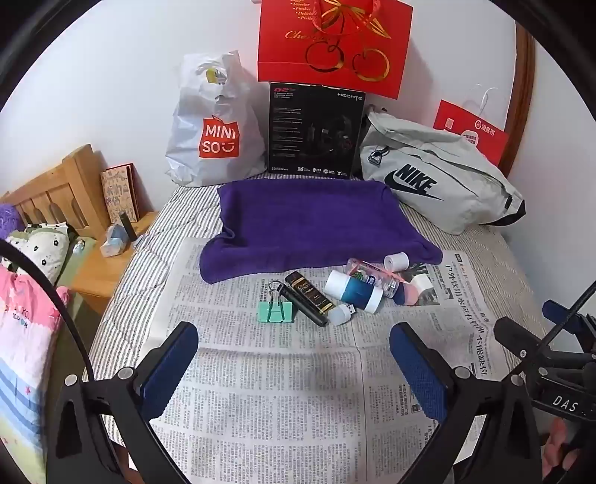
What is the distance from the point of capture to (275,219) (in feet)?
1.35

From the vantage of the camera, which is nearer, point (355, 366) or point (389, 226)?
point (355, 366)

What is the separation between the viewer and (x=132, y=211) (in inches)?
25.60

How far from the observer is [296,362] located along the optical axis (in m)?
0.23

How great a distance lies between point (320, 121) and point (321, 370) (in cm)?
47.9

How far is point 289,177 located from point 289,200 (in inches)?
4.75

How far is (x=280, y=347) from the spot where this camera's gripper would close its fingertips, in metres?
0.14

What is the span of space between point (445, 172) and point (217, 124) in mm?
478

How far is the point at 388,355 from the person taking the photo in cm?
24.3

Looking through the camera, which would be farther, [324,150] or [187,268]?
[324,150]

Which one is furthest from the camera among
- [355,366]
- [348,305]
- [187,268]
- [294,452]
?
[187,268]

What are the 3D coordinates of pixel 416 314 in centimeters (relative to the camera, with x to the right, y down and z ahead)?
(17.8, 8.1, 29.3)

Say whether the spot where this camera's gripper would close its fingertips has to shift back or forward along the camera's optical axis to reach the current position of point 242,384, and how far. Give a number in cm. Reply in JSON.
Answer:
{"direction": "forward", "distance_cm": 8.4}

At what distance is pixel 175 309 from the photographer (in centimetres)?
27.8

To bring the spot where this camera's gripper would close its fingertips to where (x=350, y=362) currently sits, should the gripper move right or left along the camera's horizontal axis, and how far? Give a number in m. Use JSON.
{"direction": "right", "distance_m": 0.064}

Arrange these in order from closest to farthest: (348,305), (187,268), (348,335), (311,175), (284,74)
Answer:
(348,335) → (348,305) → (187,268) → (284,74) → (311,175)

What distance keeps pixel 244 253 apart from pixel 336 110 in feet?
1.22

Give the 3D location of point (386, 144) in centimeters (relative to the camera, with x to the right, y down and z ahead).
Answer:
(21.7, -26.9, 46.0)

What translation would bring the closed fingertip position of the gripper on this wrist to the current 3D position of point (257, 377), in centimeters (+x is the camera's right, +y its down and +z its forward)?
(-3.9, 9.3, 8.9)

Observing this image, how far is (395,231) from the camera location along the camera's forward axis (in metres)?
0.41

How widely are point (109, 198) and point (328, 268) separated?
32.02 inches

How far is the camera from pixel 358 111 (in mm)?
416

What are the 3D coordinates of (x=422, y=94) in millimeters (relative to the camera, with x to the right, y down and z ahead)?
(346, -444, 426)

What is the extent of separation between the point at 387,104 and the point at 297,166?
30.4 centimetres

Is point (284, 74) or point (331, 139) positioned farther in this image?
point (331, 139)

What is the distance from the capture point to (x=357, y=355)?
243 millimetres

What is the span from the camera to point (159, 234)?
0.38 metres
